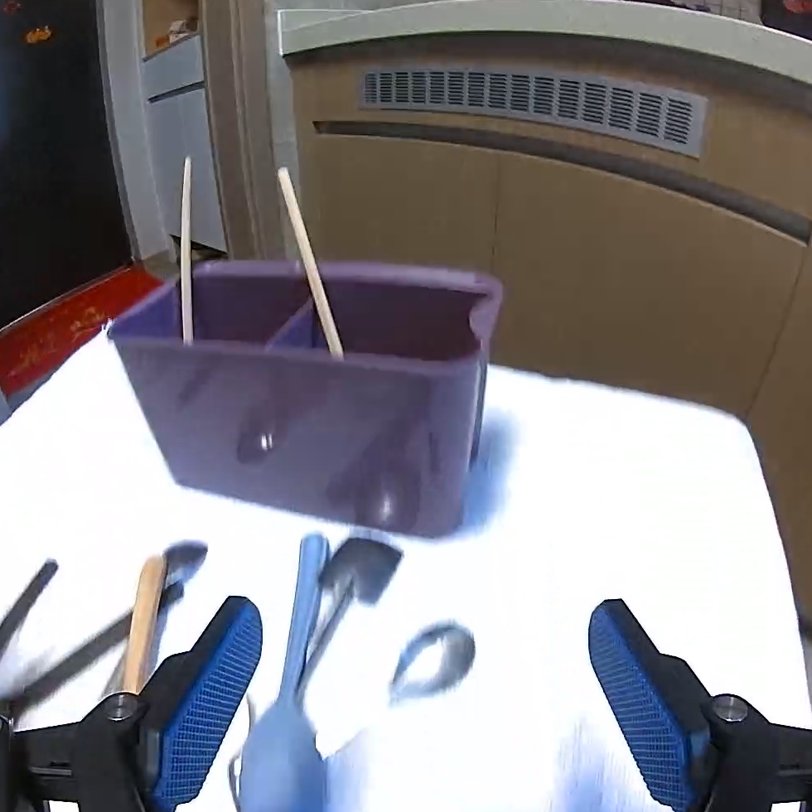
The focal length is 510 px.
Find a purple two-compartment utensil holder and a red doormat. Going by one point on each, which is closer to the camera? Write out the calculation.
Purple two-compartment utensil holder: at (253, 413), depth ≈ 22.2 cm
Red doormat: at (41, 341), depth ≈ 152.7 cm
Compare the depths: 22.2 < 152.7
Answer: purple two-compartment utensil holder
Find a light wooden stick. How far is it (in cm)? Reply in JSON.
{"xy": [307, 252], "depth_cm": 24.6}
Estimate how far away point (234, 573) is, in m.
0.24
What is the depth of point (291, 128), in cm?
86.4
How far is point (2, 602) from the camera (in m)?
0.21
